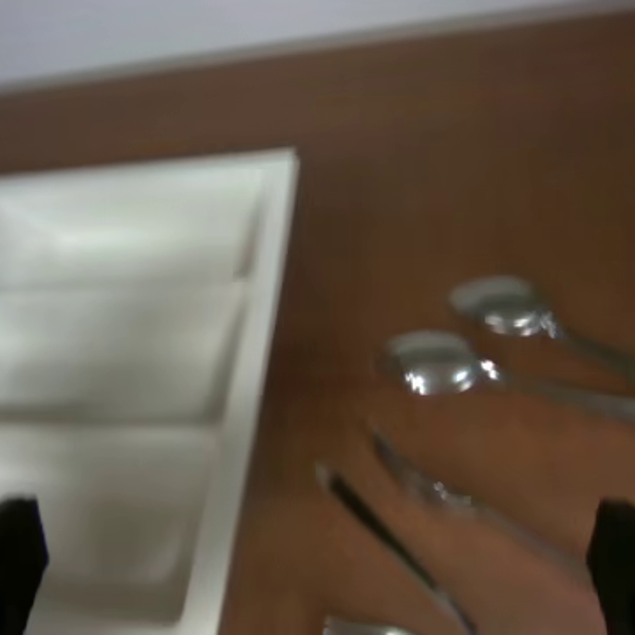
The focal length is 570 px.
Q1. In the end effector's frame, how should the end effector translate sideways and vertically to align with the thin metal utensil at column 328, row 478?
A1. right 0.9 centimeters and down 15.6 centimeters

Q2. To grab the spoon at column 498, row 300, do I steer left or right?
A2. right

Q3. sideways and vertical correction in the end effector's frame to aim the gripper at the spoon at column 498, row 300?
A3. right 12.2 centimeters and down 7.7 centimeters

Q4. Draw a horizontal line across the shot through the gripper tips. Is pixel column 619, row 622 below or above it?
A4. below

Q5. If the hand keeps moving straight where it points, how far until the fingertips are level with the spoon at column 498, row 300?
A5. around 27.8 centimeters

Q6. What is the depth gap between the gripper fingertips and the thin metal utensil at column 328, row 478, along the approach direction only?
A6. around 19.4 centimeters

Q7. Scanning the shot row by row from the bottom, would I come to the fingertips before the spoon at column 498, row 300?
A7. yes

